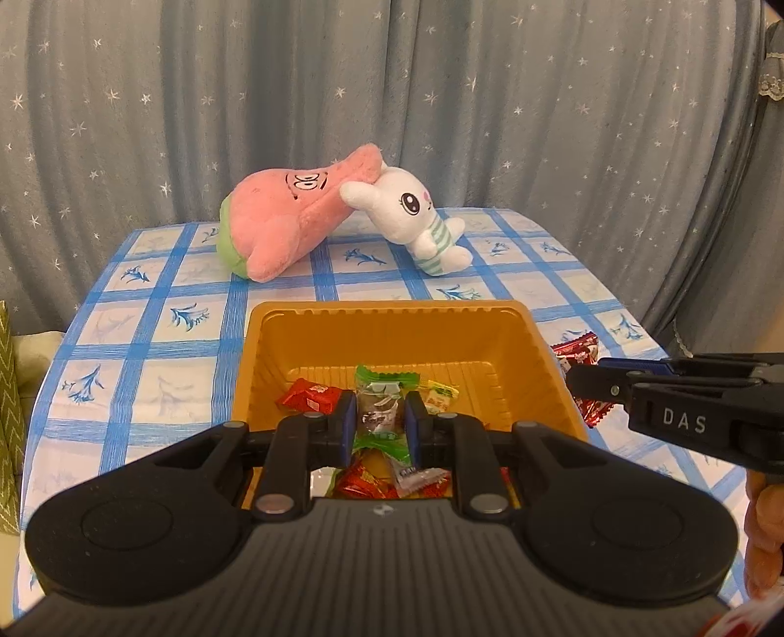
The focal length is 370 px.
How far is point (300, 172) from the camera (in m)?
0.455
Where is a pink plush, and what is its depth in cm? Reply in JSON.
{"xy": [279, 213], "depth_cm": 41.3}
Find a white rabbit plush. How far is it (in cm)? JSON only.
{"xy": [398, 207], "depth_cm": 41.8}
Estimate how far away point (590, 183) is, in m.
0.747
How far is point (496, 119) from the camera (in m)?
0.661
